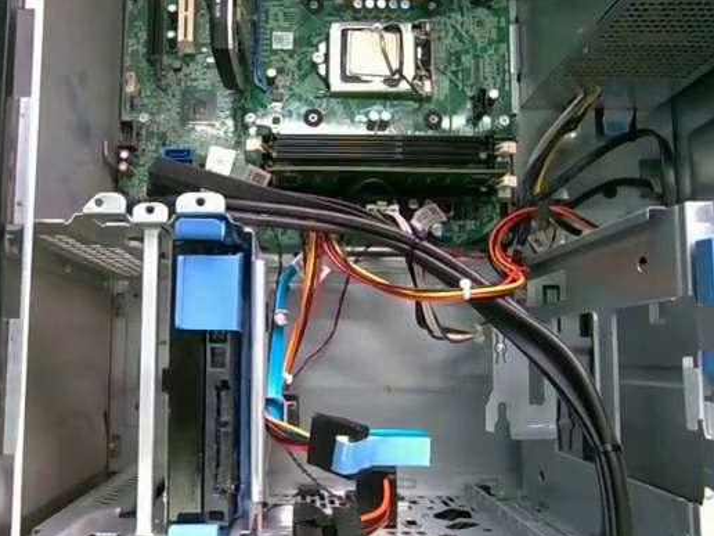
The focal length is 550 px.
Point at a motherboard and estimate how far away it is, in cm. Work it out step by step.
Pixel: (360, 89)
Edge pixels: (121, 110), (512, 110)
Span in pixels = 512 - 121 = 391 px
Physical span ≈ 24.4 cm
Distance = focal length × physical span / span in pixels = 550 × 24.4 / 391 = 34.3 cm
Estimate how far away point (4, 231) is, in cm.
18.0
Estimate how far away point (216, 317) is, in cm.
18.9
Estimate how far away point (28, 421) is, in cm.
22.6
